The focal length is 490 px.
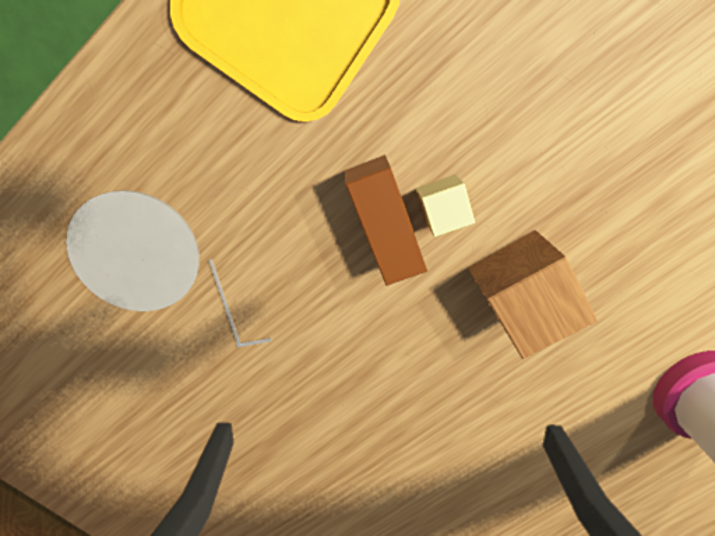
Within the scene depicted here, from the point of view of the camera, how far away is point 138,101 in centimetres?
35.3

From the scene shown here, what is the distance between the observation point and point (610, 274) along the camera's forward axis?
0.42m

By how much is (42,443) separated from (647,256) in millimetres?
582

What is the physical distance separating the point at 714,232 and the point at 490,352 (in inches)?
8.20

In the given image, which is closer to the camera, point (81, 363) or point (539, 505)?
point (81, 363)

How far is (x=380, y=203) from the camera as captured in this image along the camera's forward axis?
33.7 centimetres

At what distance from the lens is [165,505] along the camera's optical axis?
50.8 cm

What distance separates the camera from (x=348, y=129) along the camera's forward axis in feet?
1.20

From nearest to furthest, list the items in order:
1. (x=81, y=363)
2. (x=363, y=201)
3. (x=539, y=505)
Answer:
(x=363, y=201)
(x=81, y=363)
(x=539, y=505)

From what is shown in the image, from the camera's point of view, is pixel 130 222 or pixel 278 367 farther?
pixel 278 367

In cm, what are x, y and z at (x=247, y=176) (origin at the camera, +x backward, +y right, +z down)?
(-37.6, -8.5, -7.1)

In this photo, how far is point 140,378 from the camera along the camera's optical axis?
446mm

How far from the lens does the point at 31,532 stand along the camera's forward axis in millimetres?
520

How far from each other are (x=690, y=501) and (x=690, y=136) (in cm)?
39.9

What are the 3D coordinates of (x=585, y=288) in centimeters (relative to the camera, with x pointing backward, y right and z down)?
(-42.1, 19.8, 1.8)

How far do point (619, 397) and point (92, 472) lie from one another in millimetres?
524

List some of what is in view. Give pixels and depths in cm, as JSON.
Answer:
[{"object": "block", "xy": [384, 219], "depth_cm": 34.2}, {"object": "coaster", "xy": [133, 250], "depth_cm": 39.3}, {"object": "hex key", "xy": [228, 311], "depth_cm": 41.8}, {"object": "tray", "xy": [286, 45], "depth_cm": 33.8}, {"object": "cube", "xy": [446, 205], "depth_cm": 35.6}]

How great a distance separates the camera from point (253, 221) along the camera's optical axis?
1.280 ft
